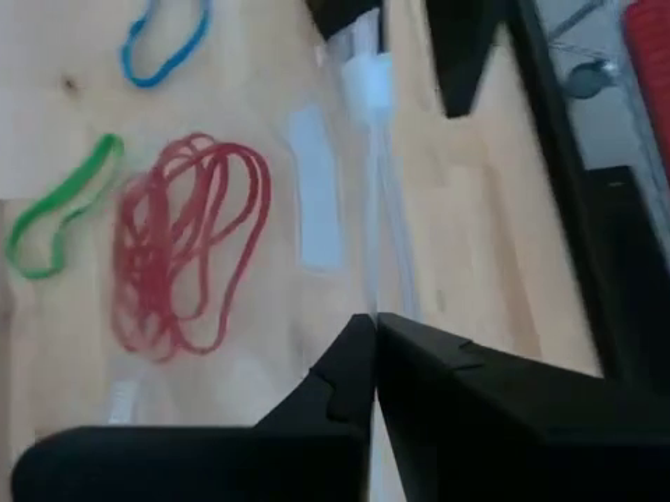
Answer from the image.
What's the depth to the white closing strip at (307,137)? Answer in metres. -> The camera is 0.268m from the white closing strip at (307,137).
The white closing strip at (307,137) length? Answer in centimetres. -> It's about 10.1cm long.
